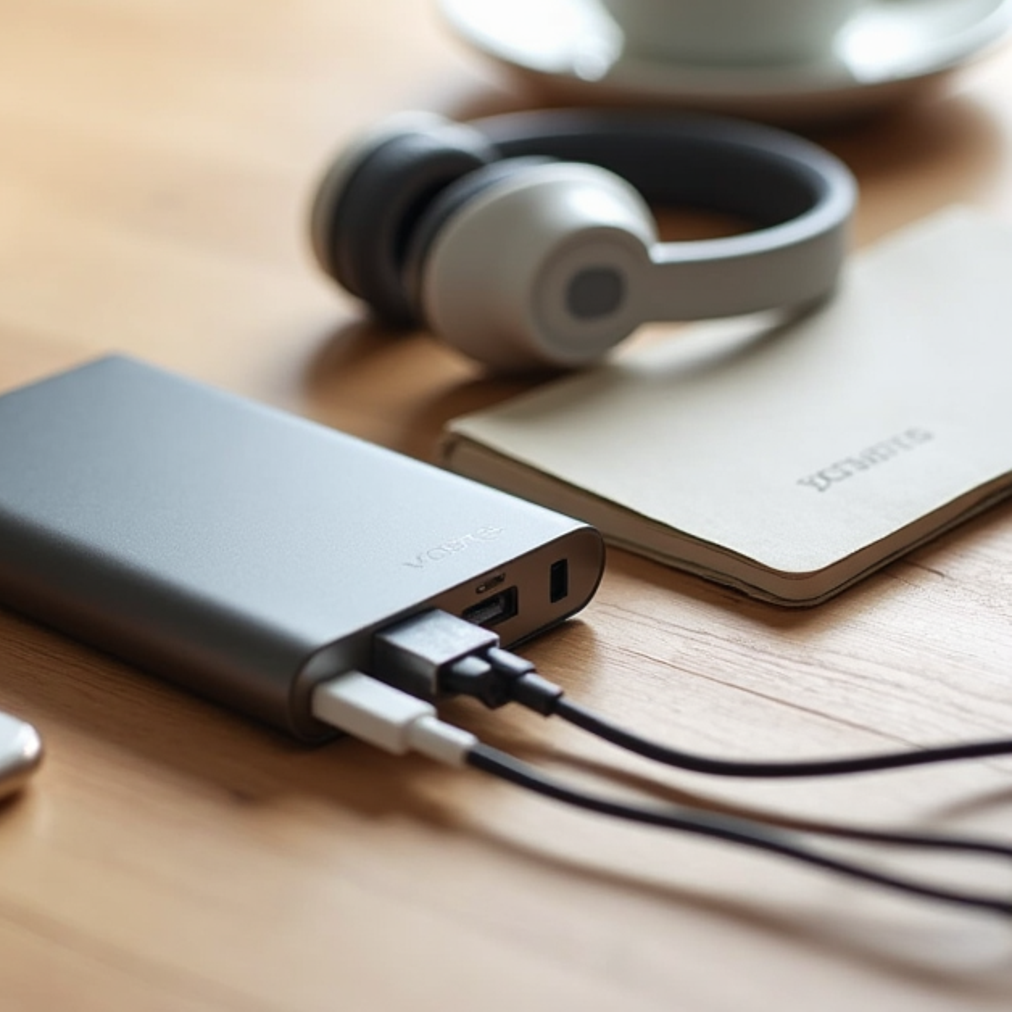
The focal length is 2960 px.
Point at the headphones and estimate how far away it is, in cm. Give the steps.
Pixel: (576, 229)
Edges: (313, 234), (848, 218)
Apparent span = sqrt((848 - 313)^2 + (234 - 218)^2) = 535 px
Real span: about 13.3 cm
Distance = focal length * real span / apparent span = 2960 * 13.3 / 535 = 73.6 cm
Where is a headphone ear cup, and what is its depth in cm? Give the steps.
Pixel: (535, 263)
Edges: (410, 290), (655, 240)
Apparent span = sqrt((655 - 410)^2 + (290 - 240)^2) = 250 px
Real span: about 6.0 cm
Distance = focal length * real span / apparent span = 2960 * 6.0 / 250 = 71.0 cm
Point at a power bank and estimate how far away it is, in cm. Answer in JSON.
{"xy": [210, 534], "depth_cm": 61.4}
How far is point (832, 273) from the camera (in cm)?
74.7
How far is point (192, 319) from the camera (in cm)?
78.4
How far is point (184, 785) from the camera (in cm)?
57.9
